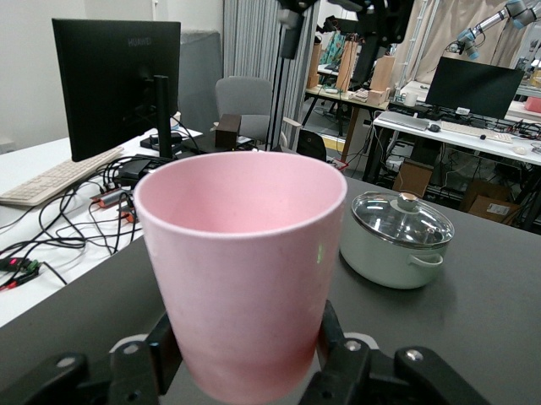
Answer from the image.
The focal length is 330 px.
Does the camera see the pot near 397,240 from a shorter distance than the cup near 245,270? nope
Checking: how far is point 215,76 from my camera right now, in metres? approximately 2.511 m
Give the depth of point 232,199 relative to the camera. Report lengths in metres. approximately 0.148 m
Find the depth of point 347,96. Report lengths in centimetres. approximately 256.3 cm
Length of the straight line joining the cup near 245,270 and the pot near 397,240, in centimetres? approximately 65.5 cm
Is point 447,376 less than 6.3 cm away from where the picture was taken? nope
